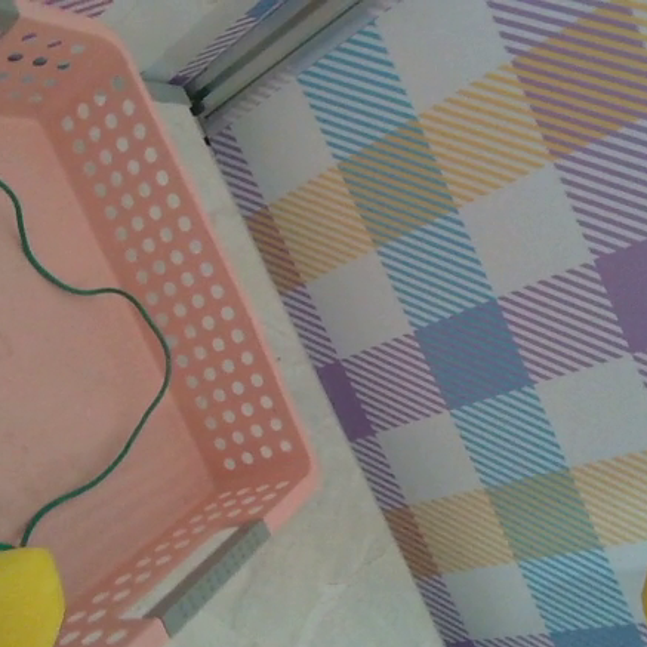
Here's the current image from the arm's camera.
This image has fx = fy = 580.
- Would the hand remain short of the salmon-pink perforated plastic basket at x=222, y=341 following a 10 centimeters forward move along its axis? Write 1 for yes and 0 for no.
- 1
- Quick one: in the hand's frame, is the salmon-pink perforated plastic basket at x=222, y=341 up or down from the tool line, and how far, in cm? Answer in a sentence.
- It's 7.7 centimeters down in the gripper's frame.
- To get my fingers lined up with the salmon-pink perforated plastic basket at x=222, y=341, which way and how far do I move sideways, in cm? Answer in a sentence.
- That's 7.7 centimeters to the left.
